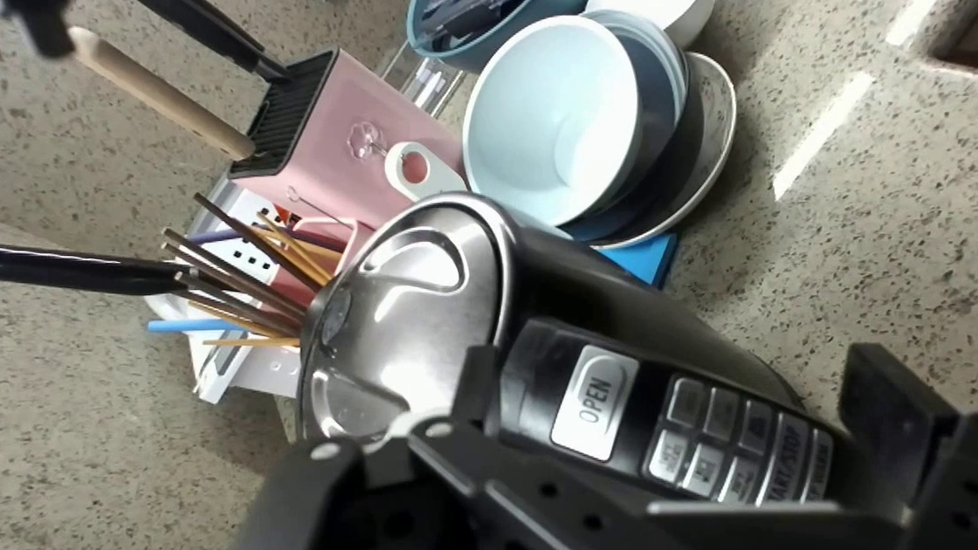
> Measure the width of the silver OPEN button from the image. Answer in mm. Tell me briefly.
17 mm wide.
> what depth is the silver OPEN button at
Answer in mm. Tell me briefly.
About 177 mm.
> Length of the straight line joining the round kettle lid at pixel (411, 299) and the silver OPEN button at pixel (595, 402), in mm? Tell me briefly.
About 80 mm.
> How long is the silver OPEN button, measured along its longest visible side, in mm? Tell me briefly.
Maybe 29 mm.
